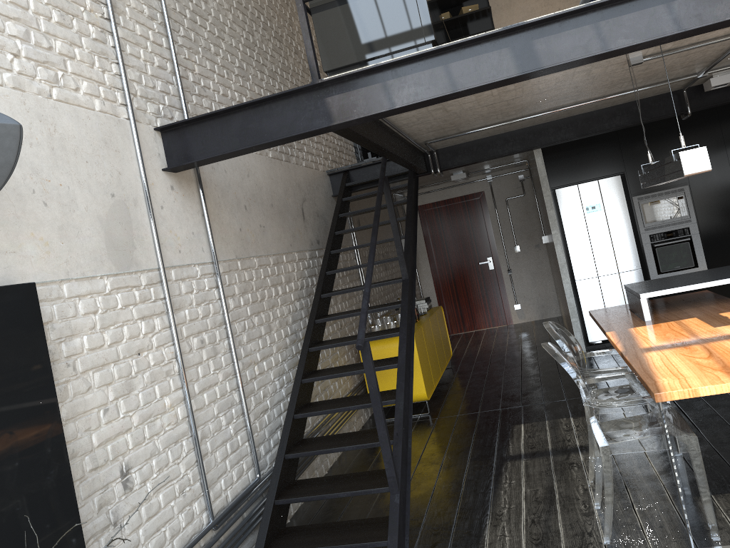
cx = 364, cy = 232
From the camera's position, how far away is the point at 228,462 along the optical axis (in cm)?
349

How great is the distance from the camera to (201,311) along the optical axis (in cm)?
355

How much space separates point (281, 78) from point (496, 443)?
3.65 metres

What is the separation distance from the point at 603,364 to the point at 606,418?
176 cm

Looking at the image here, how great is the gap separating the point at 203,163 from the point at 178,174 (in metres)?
0.23

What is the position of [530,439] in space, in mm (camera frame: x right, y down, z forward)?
(1217, 1519, 4652)

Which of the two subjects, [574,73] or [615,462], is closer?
[615,462]

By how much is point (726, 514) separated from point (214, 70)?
3.99 meters

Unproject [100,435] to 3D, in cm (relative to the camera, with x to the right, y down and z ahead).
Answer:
(-108, 83, 257)

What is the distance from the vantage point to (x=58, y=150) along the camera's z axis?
8.85 feet

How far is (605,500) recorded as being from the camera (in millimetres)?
2975

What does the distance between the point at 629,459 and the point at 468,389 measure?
8.94 ft

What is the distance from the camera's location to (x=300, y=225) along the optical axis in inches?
215

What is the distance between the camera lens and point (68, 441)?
240 cm

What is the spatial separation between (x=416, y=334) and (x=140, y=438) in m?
3.56

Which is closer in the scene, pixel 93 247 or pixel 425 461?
pixel 93 247

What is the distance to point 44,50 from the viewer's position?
2758 mm

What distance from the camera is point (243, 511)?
3.46 m

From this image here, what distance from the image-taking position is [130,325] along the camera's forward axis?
292 centimetres

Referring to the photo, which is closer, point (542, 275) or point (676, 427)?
point (676, 427)

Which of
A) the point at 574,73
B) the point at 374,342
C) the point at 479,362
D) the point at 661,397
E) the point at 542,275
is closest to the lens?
the point at 661,397

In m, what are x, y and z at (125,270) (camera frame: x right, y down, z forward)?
(-1.12, 0.18, 2.97)

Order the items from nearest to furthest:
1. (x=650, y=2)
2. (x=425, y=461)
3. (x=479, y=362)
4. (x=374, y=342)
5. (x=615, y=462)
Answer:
1. (x=650, y=2)
2. (x=615, y=462)
3. (x=425, y=461)
4. (x=374, y=342)
5. (x=479, y=362)
